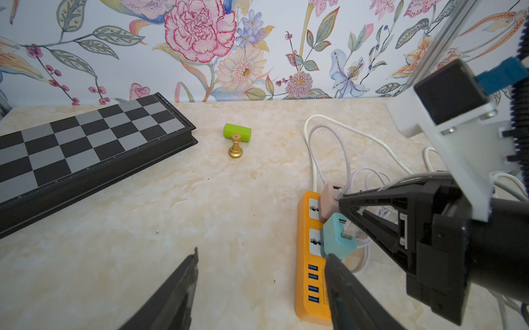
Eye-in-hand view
The approach-axis offset between the TCP and the thin white plug seen at x=346, y=231 is 8.9cm.
To center on the thin white plug seen at x=346, y=231, the arm must translate right.
